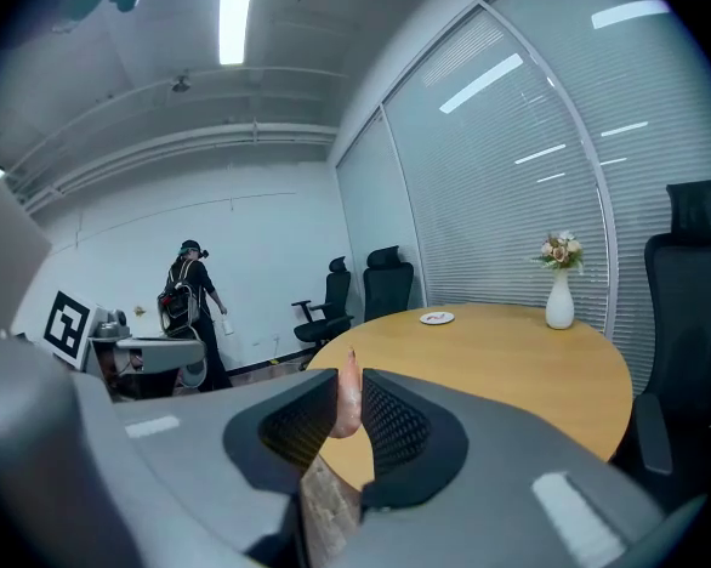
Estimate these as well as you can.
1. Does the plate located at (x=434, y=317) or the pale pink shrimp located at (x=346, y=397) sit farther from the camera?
plate
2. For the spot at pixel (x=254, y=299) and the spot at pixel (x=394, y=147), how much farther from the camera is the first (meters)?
0.83
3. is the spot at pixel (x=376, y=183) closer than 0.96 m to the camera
Nope.
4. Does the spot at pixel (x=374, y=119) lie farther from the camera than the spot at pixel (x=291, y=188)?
Nope.
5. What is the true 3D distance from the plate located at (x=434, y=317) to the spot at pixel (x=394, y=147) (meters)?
1.27
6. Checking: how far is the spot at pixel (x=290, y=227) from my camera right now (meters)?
2.17
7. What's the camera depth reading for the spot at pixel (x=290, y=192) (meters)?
2.14
